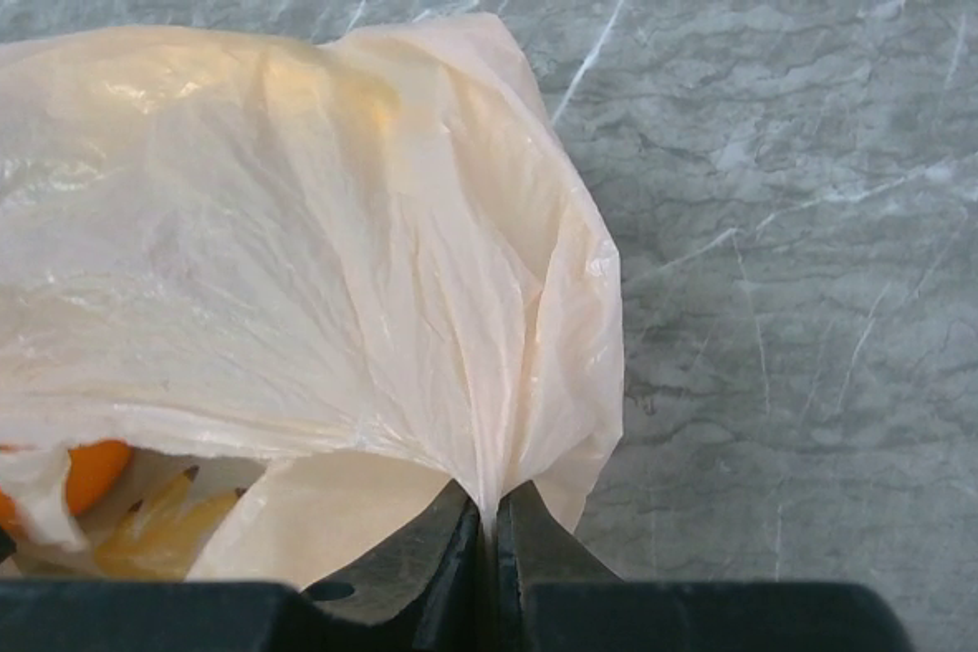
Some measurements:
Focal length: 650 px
Input: Turning the image 90 degrees counterclockwise, in which half would the orange at (x=98, y=464) land, top or bottom?
Output: bottom
Input: If the plastic bag at (x=278, y=252) were shoved to the left across the picture, would it head toward the edge or the middle?
Output: the edge
